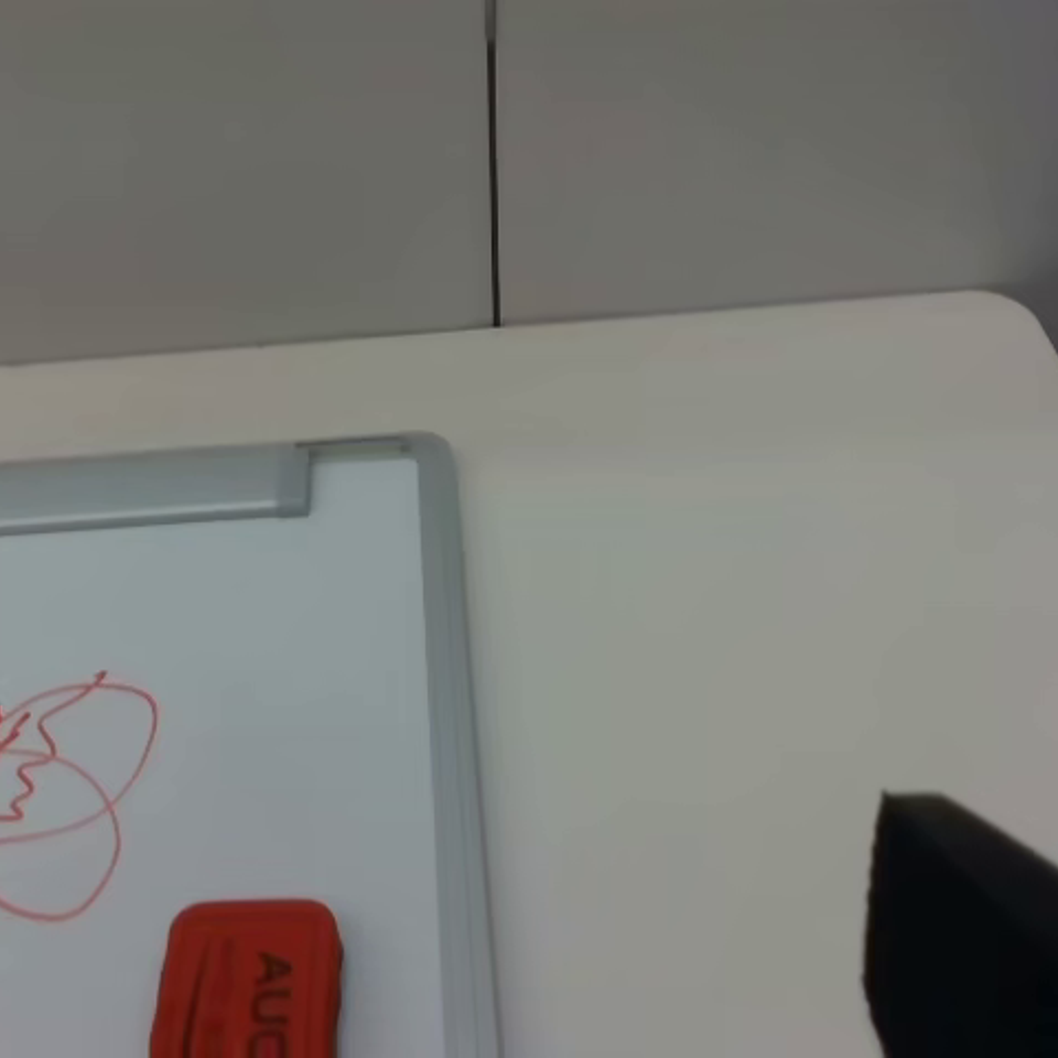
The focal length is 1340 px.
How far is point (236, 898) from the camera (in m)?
0.478
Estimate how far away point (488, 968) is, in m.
0.449
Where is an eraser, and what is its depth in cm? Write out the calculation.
Location: (252, 981)
Endpoints: (159, 978), (340, 978)
Apparent span = 340 - 159 = 181 px
Real span ≈ 5.9 cm
Depth = focal length · real span / apparent span = 1340 · 5.9 / 181 = 43.7 cm
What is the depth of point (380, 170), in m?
0.641
